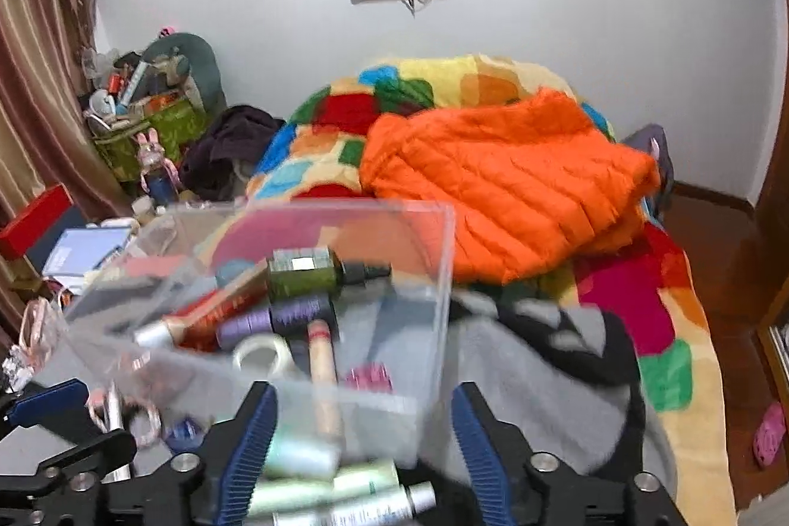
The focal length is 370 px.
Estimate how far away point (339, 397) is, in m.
0.145
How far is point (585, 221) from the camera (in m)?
0.386
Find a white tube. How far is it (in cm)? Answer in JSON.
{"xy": [363, 515], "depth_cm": 15.5}
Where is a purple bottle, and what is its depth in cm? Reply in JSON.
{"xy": [287, 319], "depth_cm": 24.9}
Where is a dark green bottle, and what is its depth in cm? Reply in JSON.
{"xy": [297, 271], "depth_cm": 26.7}
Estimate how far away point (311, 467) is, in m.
0.165
